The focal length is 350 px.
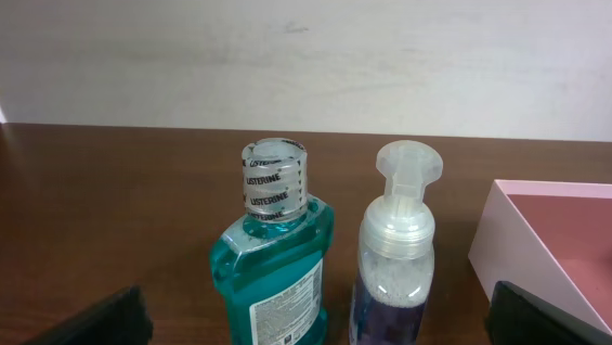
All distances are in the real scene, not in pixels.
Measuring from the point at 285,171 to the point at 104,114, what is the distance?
591 mm

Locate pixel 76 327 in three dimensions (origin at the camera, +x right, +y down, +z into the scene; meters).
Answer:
(-0.046, 0.031, 0.071)

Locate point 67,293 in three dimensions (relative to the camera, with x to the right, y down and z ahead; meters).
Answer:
(-0.204, 0.104, 0.306)

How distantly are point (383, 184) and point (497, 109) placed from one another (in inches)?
11.24

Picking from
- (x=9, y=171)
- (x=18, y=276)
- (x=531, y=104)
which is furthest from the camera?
(x=531, y=104)

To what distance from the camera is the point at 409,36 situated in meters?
0.540

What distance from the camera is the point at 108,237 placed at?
373mm

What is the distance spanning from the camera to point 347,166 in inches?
20.10

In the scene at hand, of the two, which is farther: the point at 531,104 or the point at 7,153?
the point at 531,104

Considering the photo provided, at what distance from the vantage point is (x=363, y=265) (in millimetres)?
206

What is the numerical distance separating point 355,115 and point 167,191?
0.329 m

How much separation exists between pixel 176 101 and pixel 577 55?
0.663m

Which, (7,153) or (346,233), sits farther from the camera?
(7,153)

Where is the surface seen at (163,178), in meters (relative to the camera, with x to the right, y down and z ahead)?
(-0.191, 0.008, 0.479)

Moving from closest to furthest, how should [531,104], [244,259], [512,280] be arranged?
[244,259] → [512,280] → [531,104]

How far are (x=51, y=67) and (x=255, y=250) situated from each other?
0.612 m

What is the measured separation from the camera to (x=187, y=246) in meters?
0.359

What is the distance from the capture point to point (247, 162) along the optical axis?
0.162 meters

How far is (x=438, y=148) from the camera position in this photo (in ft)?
1.877

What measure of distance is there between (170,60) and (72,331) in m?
0.576

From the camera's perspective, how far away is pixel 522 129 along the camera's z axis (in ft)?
1.988

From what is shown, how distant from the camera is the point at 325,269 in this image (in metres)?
0.331

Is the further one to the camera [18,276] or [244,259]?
[18,276]
